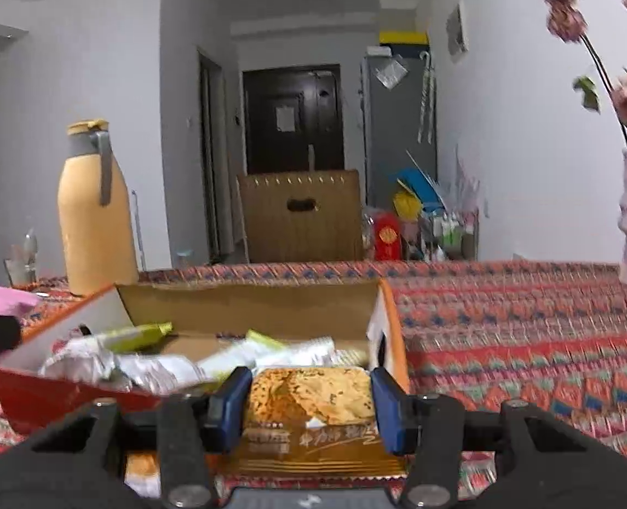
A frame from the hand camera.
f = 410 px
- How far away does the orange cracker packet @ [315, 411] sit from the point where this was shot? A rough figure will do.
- The orange cracker packet @ [315, 411] sits about 12 centimeters away.
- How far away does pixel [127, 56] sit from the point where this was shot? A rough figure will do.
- Pixel [127, 56] sits about 252 centimeters away.
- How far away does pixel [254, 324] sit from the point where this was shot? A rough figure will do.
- Pixel [254, 324] sits about 44 centimeters away.
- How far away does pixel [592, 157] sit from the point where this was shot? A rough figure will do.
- Pixel [592, 157] sits about 90 centimeters away.
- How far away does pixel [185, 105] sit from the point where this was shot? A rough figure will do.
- Pixel [185, 105] sits about 310 centimeters away.
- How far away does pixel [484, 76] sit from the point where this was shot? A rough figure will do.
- Pixel [484, 76] sits about 171 centimeters away.
